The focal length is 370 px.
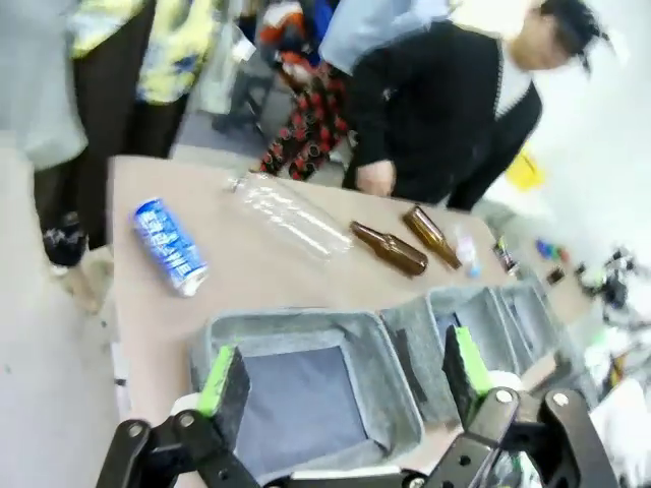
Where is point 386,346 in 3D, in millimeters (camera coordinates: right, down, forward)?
(92, 146, 541)

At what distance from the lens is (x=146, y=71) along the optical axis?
0.532m

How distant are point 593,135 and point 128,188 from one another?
2.752 meters

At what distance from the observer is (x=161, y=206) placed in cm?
47.4

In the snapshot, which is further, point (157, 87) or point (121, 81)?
point (157, 87)

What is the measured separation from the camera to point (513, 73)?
31.72 inches

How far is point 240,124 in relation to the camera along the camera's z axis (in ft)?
7.371

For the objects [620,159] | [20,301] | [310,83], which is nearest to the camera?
[20,301]

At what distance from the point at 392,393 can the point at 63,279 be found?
3.916 feet

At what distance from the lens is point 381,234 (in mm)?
748

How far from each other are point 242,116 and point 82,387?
1.903 meters

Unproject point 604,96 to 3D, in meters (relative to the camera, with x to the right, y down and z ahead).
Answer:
(1.942, -1.068, 1.873)

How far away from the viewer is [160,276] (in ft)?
1.537

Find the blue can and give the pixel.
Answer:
(170, 247)

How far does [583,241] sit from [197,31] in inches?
108.85

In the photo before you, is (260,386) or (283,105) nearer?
(260,386)

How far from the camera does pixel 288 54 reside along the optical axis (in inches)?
73.76

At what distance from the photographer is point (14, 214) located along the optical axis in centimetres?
107.4
